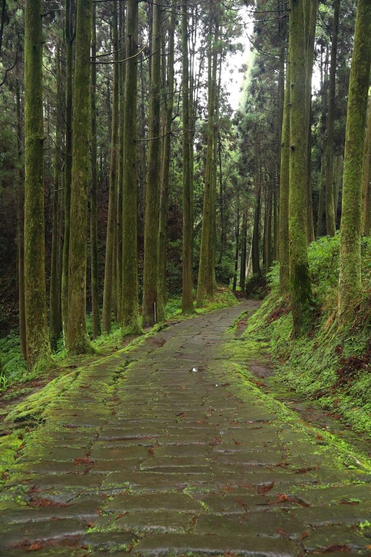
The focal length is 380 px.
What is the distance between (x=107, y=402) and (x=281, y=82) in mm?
16975

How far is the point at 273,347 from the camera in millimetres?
8812

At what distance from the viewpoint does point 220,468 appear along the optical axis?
126 inches

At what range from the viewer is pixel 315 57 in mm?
18688

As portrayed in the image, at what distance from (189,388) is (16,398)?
2674 millimetres

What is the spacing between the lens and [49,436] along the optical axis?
3807 millimetres

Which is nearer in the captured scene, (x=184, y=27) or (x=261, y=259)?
(x=184, y=27)

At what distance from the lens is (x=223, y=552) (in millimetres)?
2057

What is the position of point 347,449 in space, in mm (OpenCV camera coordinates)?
(1593, 1680, 3707)

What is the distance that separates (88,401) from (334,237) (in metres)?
8.52

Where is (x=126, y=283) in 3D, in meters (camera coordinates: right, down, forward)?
(-1.70, 0.15, 10.87)

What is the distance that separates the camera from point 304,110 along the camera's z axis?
8031 millimetres

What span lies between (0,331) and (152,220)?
16363 millimetres

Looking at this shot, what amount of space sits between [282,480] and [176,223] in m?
32.2

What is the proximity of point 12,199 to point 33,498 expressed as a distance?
83.4 feet

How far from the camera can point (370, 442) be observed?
3902 mm

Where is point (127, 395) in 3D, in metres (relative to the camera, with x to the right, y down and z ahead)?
(-0.84, 1.70, 5.48)

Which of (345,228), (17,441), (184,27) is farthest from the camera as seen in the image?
(184,27)

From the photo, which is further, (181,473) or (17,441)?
(17,441)

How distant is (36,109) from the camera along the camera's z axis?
24.5ft

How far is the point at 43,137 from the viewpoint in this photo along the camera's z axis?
7383 mm

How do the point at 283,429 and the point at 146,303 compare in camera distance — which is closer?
the point at 283,429

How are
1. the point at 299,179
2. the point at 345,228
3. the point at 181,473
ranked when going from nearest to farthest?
the point at 181,473 < the point at 345,228 < the point at 299,179
